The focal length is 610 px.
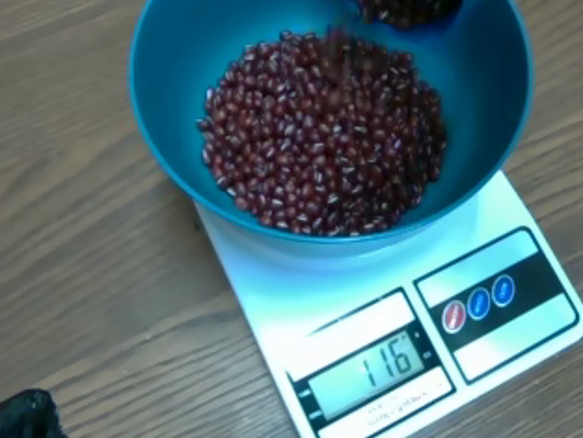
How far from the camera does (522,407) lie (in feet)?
0.936

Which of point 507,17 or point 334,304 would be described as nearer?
point 507,17

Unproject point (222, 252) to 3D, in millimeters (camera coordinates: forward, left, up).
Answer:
(305, 33, -16)

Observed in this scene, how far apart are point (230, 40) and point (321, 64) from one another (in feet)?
0.160

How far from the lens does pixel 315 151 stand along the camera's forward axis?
0.281 metres

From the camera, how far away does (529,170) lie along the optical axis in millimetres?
333

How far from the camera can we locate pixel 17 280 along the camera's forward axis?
1.078 ft

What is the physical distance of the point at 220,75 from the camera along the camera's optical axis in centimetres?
31.1

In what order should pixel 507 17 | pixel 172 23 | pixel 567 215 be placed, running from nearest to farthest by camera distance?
pixel 507 17 → pixel 172 23 → pixel 567 215

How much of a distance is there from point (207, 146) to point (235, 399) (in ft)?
0.402

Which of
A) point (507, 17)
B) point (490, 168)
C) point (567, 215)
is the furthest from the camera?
point (567, 215)

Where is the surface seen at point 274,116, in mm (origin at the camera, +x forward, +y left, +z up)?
(290, 7, 49)

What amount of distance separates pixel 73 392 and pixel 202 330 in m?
0.066

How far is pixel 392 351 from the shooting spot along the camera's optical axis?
11.13 inches

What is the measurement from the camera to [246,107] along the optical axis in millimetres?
298

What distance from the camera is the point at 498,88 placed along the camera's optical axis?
0.267 meters

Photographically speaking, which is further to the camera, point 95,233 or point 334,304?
point 95,233

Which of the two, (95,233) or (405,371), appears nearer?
(405,371)

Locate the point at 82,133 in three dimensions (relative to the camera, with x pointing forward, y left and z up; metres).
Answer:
(0.360, 0.118, 0.049)

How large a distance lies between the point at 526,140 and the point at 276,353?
0.616ft

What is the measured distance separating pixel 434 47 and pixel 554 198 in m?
0.108

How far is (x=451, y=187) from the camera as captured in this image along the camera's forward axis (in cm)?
27.3

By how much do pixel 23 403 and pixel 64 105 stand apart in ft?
1.004
